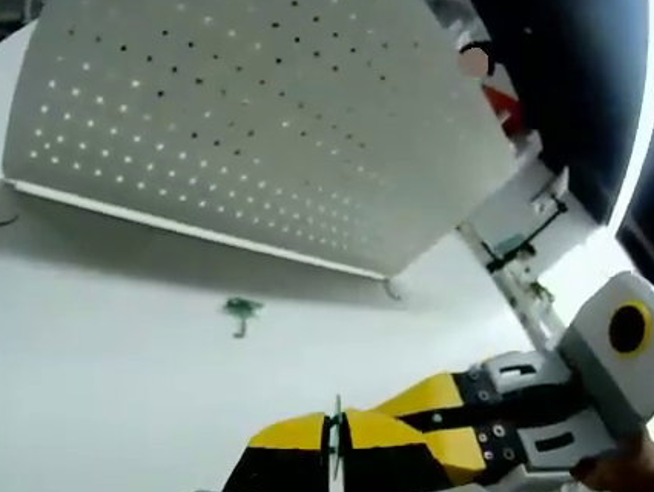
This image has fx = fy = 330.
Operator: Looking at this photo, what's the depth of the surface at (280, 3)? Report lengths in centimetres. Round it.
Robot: Close to 22 cm.
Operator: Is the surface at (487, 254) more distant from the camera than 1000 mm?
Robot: Yep
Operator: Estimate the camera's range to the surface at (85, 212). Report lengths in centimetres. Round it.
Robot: Somewhere near 28 cm.
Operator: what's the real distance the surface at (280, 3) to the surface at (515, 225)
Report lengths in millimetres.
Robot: Just about 5164 mm.
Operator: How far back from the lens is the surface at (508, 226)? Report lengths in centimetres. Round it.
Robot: 449 cm or so.
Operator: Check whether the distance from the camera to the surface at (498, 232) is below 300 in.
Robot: Yep
